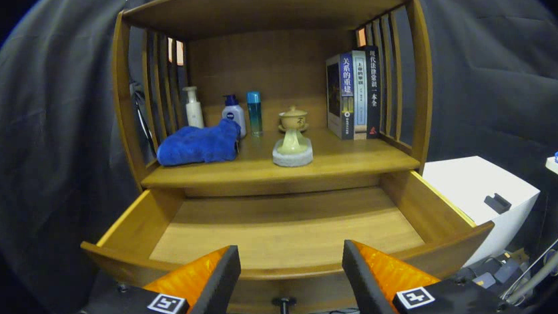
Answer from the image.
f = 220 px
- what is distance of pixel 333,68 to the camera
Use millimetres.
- approx. 519 millimetres
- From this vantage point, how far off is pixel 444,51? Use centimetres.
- approx. 75.6 centimetres
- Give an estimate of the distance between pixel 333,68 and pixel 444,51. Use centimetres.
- approx. 84.3 centimetres
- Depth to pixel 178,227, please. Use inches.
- approx. 15.9 inches
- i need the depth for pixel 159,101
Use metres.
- approx. 0.439 metres
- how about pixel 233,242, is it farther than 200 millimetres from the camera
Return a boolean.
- true
